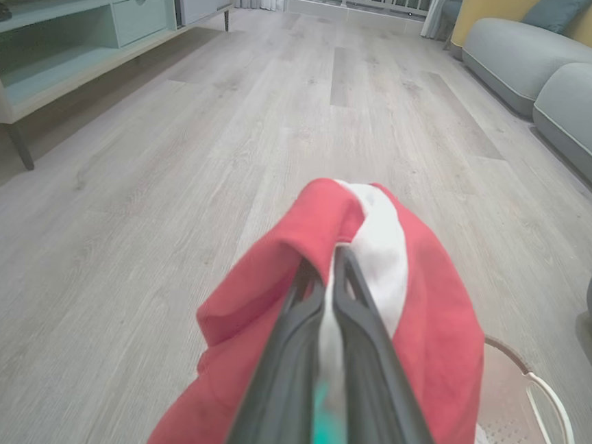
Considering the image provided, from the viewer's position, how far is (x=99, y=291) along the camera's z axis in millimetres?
695

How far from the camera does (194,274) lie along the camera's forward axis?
739 mm

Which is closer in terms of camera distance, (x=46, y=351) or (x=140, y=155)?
(x=46, y=351)

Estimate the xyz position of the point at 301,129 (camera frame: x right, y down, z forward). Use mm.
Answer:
(22, -367, 1327)

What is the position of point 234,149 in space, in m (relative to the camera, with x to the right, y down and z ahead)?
(-0.207, -0.246, 1.160)

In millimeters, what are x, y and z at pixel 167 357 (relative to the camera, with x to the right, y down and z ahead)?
(-218, 231, 599)

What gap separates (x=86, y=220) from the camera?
848mm

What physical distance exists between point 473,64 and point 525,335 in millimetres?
2324

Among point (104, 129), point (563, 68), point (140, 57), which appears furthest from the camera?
point (140, 57)

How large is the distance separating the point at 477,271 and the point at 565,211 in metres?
0.549

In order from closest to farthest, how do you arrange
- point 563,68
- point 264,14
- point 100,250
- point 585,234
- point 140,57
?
point 100,250, point 585,234, point 563,68, point 140,57, point 264,14

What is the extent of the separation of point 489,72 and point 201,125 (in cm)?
186.4

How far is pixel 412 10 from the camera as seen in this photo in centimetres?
358.9

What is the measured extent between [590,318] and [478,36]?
93.75 inches

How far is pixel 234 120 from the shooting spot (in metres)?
1.342

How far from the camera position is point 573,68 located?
132.3cm

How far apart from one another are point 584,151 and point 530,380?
1.211m

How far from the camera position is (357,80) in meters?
1.921

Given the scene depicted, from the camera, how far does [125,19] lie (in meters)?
1.228

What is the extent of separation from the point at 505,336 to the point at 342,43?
102.65 inches

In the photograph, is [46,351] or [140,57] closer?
[46,351]

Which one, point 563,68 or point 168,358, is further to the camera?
point 563,68

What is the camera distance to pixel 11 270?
2.373 ft
